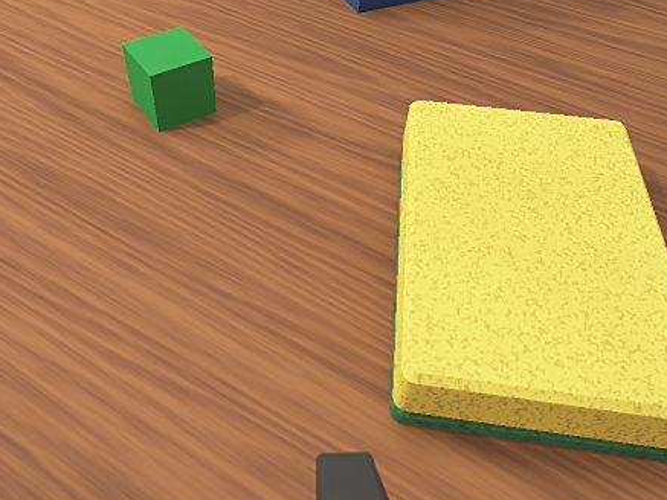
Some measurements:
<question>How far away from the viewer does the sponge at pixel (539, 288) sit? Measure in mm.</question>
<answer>Along the camera's viewing axis, the sponge at pixel (539, 288) is 171 mm out.</answer>
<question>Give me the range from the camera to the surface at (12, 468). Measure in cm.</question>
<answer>From the lens, the surface at (12, 468) is about 15 cm away.</answer>
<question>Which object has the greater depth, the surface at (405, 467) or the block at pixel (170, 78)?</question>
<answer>Between the surface at (405, 467) and the block at pixel (170, 78), the one lying at greater depth is the block at pixel (170, 78).</answer>
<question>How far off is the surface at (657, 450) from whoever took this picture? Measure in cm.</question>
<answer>The surface at (657, 450) sits 16 cm from the camera.</answer>
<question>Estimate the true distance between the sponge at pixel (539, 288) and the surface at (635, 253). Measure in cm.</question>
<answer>Taking depth into account, the sponge at pixel (539, 288) and the surface at (635, 253) are 3 cm apart.</answer>
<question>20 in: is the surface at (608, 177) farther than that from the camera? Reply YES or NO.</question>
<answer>NO</answer>
